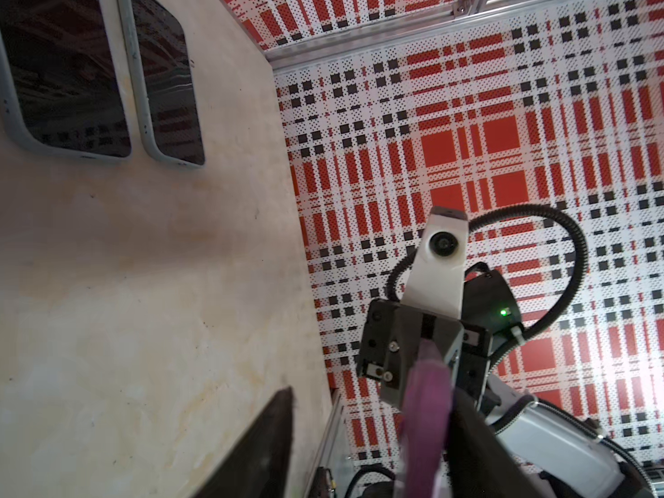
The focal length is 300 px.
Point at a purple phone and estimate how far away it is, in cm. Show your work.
Location: (426, 416)
Edges: (401, 421), (448, 428)
Size in pixels = √((448 - 401)² + (428 - 421)²) = 48 px
Actual size ≈ 1.1 cm
Depth = focal length · actual size / size in pixels = 300 · 1.1 / 48 = 6.9 cm
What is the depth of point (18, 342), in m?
0.15
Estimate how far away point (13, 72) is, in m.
0.17
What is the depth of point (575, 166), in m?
0.67
